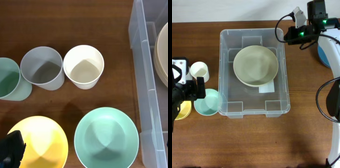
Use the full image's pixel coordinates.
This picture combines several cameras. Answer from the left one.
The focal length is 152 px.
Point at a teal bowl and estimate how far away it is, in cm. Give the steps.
Location: (106, 137)
Endpoints: (74, 137), (138, 137)
Span in the image = 138 - 74 = 64 px
Physical span ≈ 12.3 cm
Distance from the camera = focal length * physical span / span in the image = 152 * 12.3 / 64 = 29.2 cm
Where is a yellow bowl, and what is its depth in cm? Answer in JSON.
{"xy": [41, 142], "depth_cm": 31.7}
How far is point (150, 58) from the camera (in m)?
0.231
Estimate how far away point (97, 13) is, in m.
0.420
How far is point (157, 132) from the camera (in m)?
0.202
